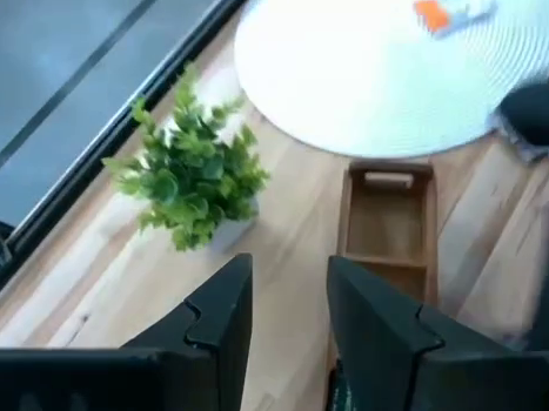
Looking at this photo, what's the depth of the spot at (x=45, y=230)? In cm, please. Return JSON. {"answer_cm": 43.2}
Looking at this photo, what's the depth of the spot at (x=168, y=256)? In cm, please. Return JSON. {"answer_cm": 39.8}
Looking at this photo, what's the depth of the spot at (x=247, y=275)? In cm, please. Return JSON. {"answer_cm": 9.0}
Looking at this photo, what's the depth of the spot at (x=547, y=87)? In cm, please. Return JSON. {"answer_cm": 16.0}
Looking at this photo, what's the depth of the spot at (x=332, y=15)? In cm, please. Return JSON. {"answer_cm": 48.9}
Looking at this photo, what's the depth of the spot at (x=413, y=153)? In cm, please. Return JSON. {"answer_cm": 39.4}
